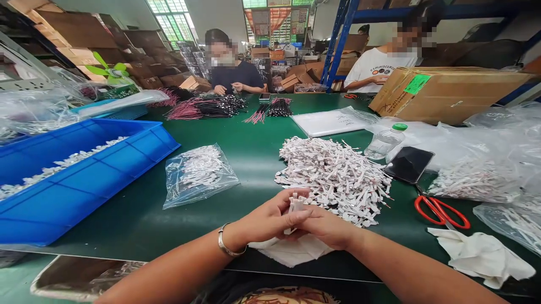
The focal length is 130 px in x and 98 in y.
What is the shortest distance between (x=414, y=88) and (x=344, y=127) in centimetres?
29.6

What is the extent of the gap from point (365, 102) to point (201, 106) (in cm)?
104.9

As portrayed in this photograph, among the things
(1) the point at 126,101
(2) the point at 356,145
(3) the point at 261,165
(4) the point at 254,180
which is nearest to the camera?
(4) the point at 254,180

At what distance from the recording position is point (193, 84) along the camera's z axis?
240.2cm

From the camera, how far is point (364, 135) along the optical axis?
0.571 metres

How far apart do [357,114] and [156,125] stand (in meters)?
0.868

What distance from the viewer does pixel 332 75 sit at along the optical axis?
1.811m

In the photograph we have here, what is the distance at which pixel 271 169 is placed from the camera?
0.423 m

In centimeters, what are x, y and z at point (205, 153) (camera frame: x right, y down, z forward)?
(-25.1, 1.4, 46.6)

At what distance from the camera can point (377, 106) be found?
0.712m

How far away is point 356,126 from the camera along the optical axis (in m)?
0.586

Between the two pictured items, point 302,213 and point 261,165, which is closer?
point 302,213

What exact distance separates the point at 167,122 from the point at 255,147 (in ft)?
1.859

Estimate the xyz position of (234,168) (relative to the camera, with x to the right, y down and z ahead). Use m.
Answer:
(-0.142, 0.082, 0.446)

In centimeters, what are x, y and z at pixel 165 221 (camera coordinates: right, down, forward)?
(-25.4, 21.6, 30.1)

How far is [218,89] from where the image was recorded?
975 mm

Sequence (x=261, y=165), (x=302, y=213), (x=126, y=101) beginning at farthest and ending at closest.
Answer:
1. (x=126, y=101)
2. (x=261, y=165)
3. (x=302, y=213)

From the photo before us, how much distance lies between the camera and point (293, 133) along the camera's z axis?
584mm

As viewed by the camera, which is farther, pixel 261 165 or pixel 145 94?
pixel 145 94

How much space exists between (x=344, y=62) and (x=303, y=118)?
1.667m

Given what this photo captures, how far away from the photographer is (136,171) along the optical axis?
1.323 ft

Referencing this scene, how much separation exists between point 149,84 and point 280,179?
13.116 ft

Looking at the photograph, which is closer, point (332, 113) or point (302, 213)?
point (302, 213)
